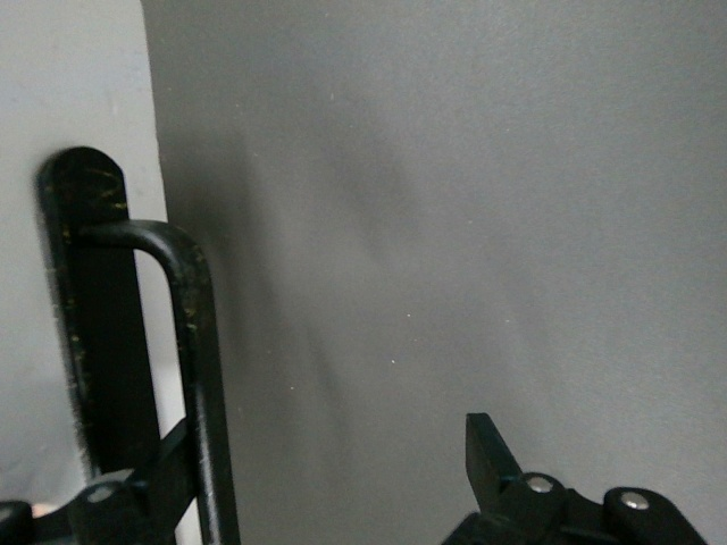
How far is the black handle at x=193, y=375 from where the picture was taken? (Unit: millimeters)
126 millimeters
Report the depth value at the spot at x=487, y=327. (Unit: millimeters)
268 millimeters
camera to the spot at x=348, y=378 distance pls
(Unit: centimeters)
29.3 centimeters
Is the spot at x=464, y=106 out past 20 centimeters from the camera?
yep
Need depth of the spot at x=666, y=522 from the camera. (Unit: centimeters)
9.0 centimeters
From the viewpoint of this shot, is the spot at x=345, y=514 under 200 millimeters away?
nope
